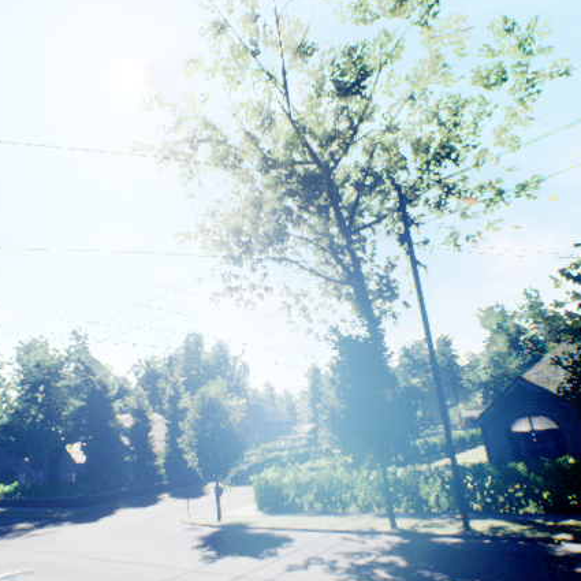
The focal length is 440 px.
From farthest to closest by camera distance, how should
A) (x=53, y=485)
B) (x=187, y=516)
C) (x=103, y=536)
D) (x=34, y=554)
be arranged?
(x=53, y=485) > (x=187, y=516) > (x=103, y=536) > (x=34, y=554)

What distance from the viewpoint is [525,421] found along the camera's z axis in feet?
109

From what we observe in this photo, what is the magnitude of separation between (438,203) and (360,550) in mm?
15672

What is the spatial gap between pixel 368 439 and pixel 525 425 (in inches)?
932

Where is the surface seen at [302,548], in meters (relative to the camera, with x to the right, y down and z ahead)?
(0.37, 8.21, 13.02)

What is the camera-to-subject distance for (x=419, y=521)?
1521 cm

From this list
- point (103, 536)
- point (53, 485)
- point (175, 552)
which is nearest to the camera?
point (175, 552)

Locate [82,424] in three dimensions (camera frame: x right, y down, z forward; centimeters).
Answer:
(-1930, 1253, 3741)

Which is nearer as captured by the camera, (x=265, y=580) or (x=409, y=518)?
(x=265, y=580)

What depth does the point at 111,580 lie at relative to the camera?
11.0m

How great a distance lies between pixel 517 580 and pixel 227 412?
13040 mm

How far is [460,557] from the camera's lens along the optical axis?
11124mm

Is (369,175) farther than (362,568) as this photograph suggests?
Yes

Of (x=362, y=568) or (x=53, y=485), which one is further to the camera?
(x=53, y=485)

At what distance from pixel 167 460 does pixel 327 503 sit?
2217 cm

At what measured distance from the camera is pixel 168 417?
39265 mm

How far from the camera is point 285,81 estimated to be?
62.2 ft

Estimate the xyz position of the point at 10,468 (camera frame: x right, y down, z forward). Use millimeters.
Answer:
(-39073, 24847, 54373)

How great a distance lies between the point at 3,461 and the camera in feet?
178

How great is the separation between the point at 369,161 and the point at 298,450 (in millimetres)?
44153

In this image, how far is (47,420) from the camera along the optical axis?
1408 inches

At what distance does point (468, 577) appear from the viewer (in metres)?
9.56

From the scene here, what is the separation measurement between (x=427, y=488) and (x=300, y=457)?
39.8 metres
